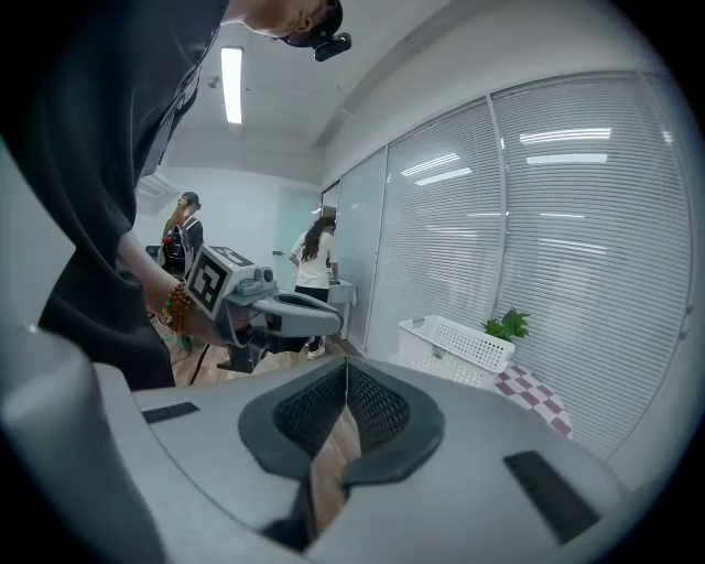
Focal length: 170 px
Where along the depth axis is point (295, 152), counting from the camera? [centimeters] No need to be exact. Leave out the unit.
288
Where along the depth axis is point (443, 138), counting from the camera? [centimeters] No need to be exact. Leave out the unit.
98
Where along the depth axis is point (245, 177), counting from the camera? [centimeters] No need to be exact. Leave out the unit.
254
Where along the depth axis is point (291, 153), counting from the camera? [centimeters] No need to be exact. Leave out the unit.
284
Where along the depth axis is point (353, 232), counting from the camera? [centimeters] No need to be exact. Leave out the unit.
213
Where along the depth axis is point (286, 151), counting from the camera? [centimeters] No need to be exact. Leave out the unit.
279
